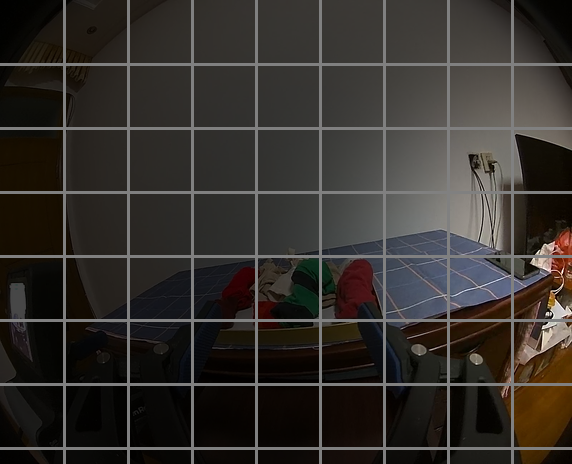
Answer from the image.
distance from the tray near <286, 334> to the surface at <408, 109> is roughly 85 cm
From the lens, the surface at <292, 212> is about 80 cm away.
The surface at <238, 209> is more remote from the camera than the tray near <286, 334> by 53 cm.
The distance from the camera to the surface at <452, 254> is 47 cm.
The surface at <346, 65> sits 61 cm from the camera.
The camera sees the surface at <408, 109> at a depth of 63 cm.
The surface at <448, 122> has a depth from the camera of 61 cm.
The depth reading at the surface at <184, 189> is 83 cm.
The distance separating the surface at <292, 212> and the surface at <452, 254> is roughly 56 cm.
